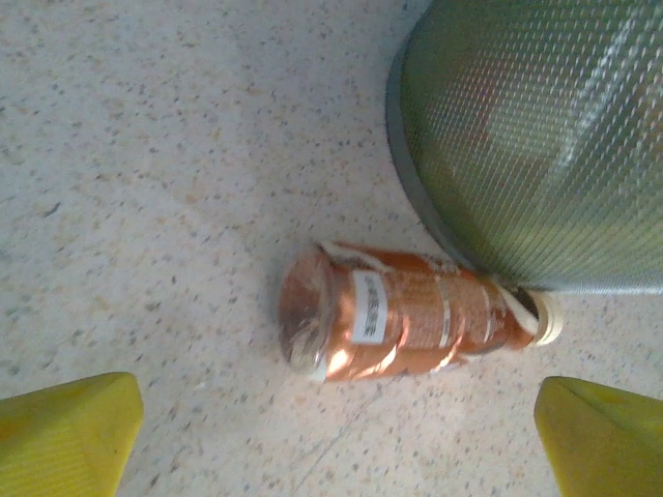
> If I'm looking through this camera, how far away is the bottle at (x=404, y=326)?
approximately 15.8 cm
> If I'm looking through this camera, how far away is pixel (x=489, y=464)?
approximately 23.3 cm
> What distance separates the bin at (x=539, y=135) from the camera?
approximately 16.2 cm
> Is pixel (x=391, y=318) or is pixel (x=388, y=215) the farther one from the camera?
pixel (x=388, y=215)
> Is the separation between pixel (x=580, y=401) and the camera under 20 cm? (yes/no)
yes
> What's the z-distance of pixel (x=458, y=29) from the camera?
approximately 19.0 cm
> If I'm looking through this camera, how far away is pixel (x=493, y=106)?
approximately 17.5 cm
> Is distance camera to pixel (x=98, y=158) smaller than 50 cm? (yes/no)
yes
